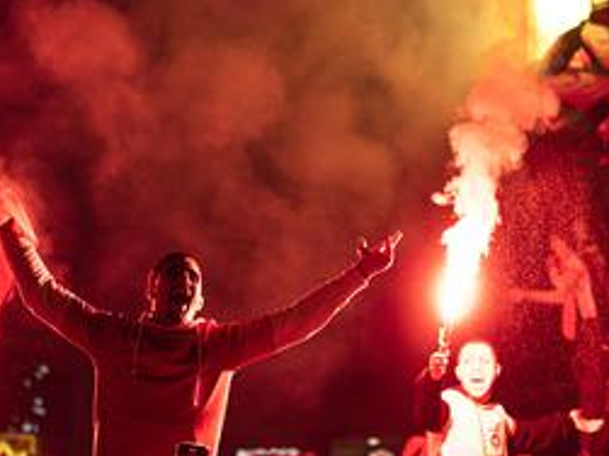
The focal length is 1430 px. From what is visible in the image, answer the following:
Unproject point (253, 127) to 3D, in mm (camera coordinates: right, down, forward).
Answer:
(-545, -1082, 15365)

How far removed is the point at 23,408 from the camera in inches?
1242

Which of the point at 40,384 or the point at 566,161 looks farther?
the point at 40,384

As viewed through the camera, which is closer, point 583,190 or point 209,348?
point 209,348

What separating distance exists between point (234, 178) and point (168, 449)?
416 inches

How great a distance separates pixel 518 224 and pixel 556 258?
41 centimetres

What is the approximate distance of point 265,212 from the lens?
1609 cm

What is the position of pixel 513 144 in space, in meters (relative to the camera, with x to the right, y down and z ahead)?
(1.54, -0.62, 10.49)

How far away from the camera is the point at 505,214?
36.2 feet

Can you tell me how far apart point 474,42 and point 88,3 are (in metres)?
3.99

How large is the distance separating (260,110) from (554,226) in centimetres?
506

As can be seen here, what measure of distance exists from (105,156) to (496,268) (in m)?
5.82

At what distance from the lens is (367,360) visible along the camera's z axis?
88.1 ft

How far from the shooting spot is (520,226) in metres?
11.1

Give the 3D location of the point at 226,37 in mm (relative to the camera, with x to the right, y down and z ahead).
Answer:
(-842, -2065, 15466)

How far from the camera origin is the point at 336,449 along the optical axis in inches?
1121

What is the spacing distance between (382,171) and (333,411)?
41.1ft

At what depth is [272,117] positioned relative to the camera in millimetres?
15553

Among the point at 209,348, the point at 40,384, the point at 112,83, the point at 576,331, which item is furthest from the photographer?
the point at 40,384

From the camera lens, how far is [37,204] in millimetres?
15855

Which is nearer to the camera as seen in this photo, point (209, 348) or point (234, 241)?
point (209, 348)

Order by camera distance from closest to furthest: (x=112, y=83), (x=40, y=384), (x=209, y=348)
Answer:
(x=209, y=348) → (x=112, y=83) → (x=40, y=384)

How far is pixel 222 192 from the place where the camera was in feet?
51.5
